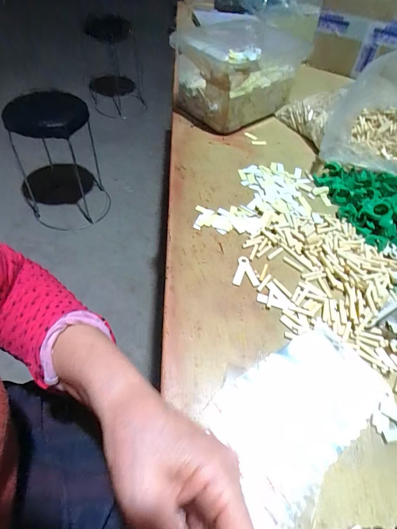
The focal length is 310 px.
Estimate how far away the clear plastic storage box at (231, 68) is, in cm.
62.1
